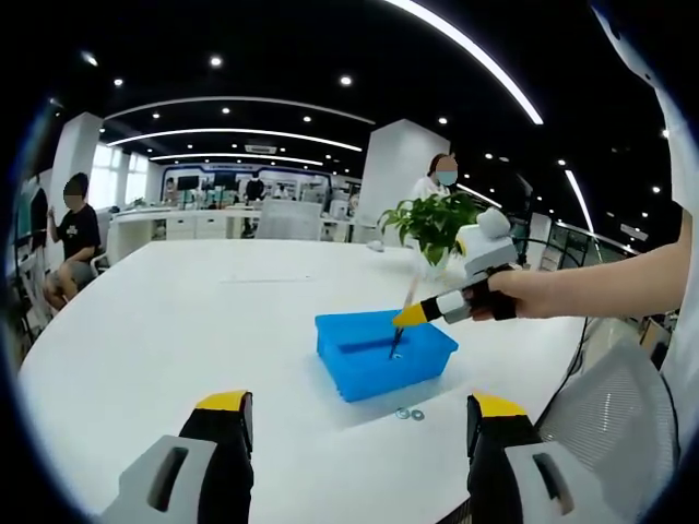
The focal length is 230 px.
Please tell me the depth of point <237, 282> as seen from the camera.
511 mm
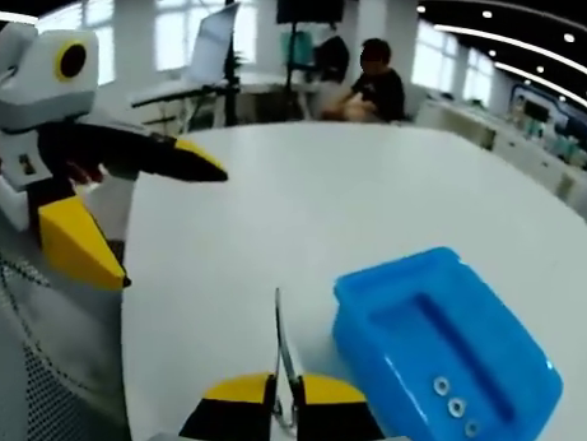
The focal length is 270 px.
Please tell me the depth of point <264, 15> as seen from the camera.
3056 mm
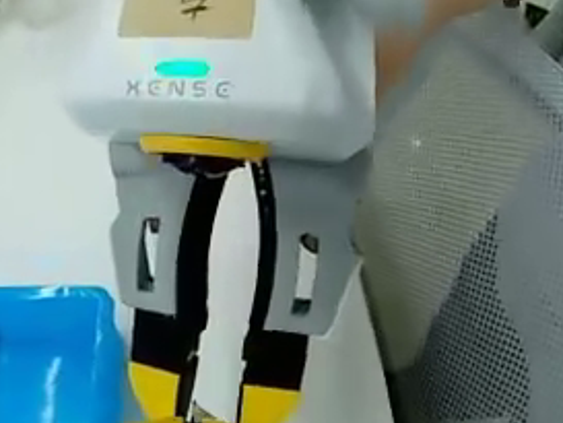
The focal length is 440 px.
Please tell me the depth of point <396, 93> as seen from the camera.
315 mm
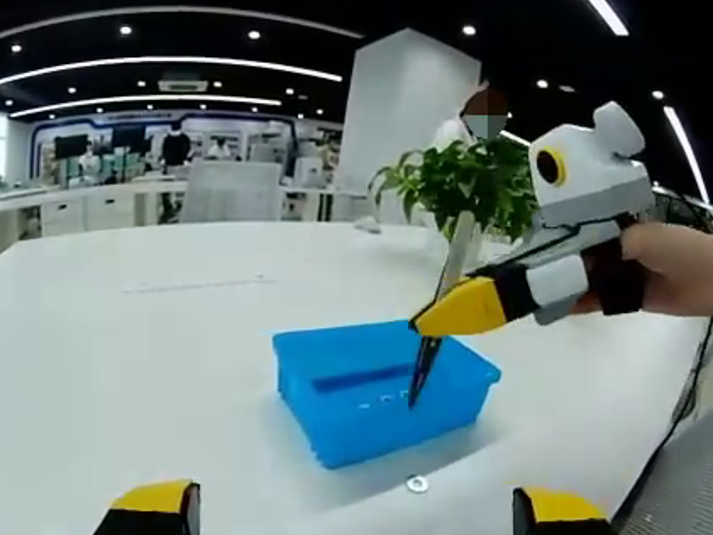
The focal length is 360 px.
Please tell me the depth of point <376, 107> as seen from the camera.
3290 mm
